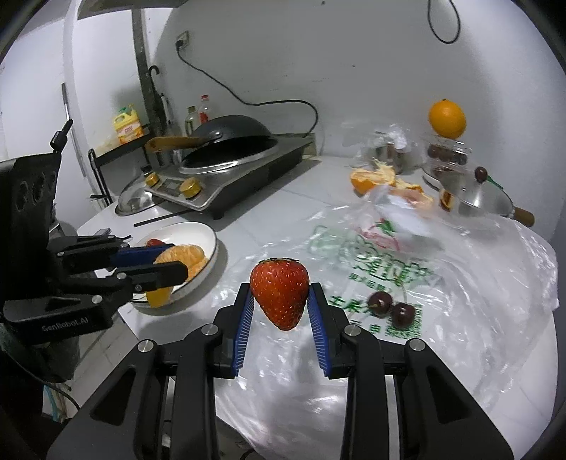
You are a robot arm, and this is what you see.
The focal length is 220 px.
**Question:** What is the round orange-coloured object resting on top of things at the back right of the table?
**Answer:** Orange

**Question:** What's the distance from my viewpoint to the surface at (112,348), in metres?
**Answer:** 0.886 metres.

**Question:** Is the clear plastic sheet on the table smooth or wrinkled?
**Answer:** Wrinkled

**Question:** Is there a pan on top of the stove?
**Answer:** Yes, there is.

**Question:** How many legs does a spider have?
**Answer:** A spider has eight legs.

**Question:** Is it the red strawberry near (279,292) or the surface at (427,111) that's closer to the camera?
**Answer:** Looks like the red strawberry near (279,292).

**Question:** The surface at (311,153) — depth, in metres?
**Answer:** Its depth is about 0.707 metres.

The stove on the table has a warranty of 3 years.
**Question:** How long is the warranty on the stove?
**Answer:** The stove's warranty is 3 years.

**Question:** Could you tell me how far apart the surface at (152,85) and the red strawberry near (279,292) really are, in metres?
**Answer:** They're about 1.311 metres apart.

